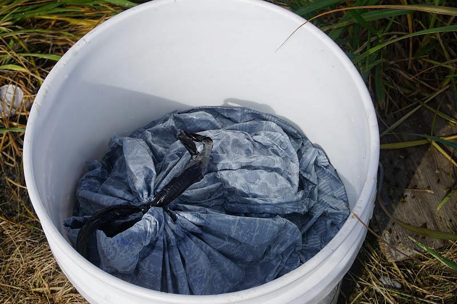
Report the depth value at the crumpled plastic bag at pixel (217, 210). 68.8 cm
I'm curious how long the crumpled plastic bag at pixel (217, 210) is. 26.0 cm
